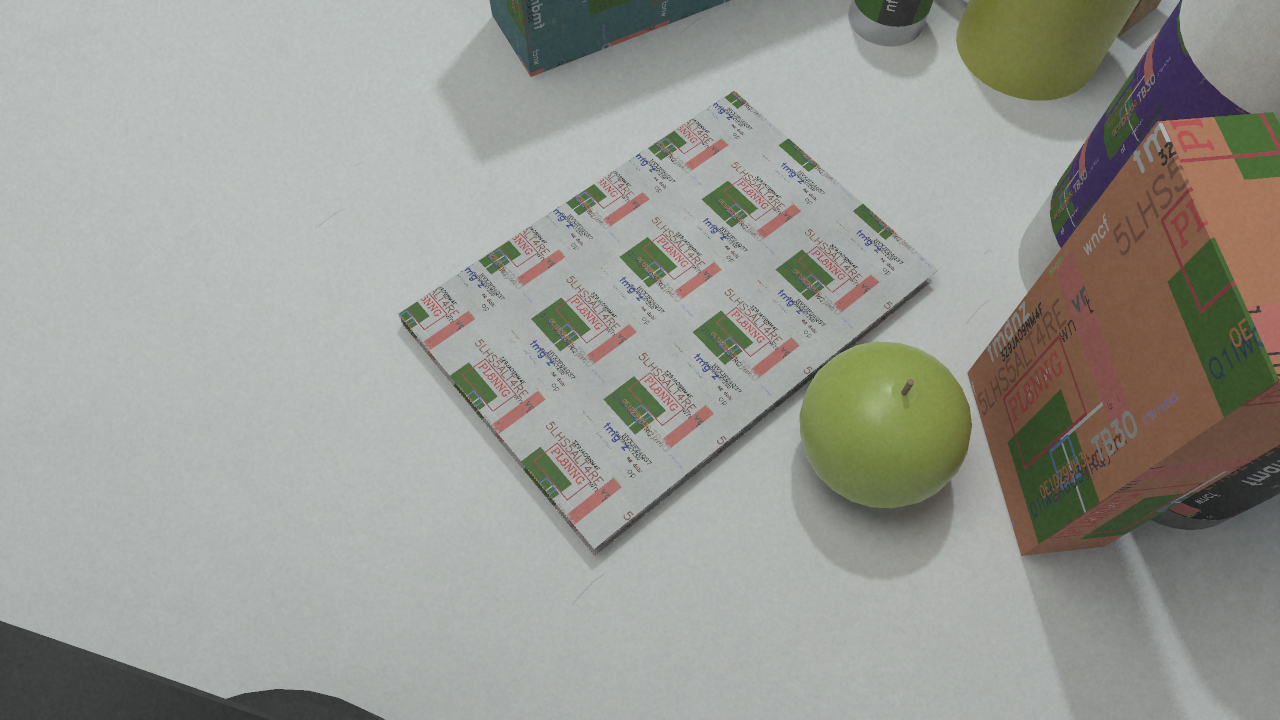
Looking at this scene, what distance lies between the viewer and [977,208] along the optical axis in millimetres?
492

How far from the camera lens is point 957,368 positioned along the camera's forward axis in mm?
450

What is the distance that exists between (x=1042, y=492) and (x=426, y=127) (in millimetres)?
355

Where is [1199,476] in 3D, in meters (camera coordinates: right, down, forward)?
(0.193, 0.040, 0.325)

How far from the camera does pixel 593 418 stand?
423 millimetres

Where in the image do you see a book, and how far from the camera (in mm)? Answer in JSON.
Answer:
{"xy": [664, 313], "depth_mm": 448}

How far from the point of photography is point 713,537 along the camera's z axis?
412mm

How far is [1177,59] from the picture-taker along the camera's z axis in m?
0.340

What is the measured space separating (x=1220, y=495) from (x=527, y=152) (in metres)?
0.359

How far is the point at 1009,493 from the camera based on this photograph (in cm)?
41.5

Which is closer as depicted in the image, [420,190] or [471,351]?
[471,351]

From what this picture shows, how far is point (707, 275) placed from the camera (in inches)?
18.01

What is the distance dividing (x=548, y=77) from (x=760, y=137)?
125mm

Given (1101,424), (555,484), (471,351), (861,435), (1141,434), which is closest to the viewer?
(1141,434)

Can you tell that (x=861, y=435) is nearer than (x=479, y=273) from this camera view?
Yes

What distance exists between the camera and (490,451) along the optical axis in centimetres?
42.8

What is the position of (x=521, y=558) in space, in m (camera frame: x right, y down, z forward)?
(-0.051, 0.085, 0.406)

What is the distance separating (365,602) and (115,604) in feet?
0.342
